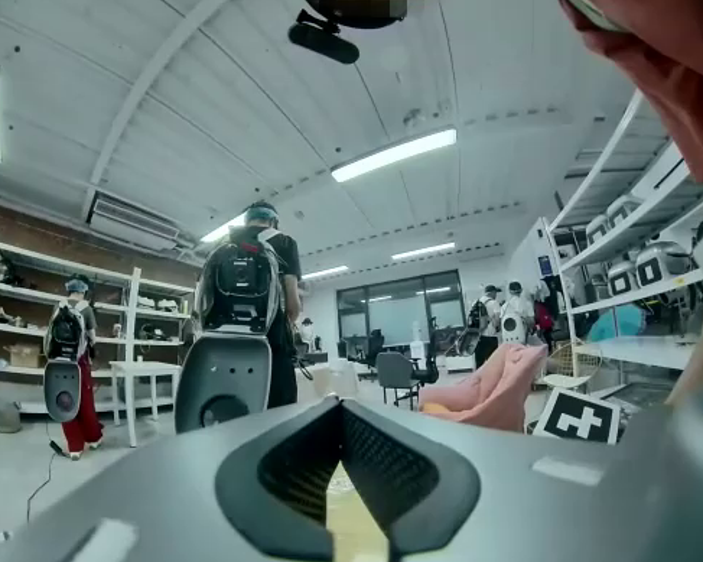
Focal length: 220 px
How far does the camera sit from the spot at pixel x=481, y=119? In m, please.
1.773 metres
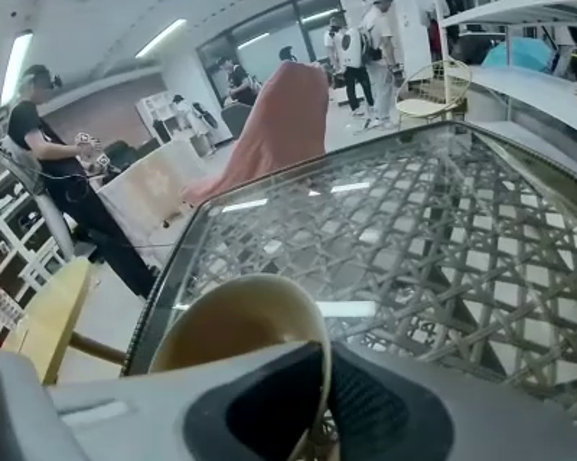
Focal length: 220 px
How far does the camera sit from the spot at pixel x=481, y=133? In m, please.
0.300 metres
